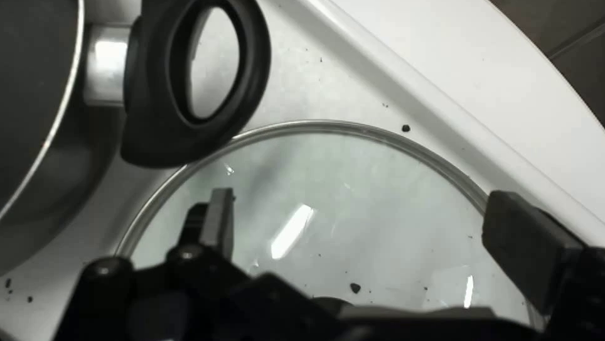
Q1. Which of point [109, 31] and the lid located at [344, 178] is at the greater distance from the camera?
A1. the lid located at [344, 178]

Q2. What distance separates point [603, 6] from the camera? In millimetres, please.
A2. 1142 mm

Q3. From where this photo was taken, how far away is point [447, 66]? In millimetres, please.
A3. 286 mm

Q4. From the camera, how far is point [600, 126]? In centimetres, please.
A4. 28.9 cm

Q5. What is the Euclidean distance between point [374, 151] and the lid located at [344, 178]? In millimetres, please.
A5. 24 mm

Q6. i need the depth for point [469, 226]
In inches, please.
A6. 10.9 in

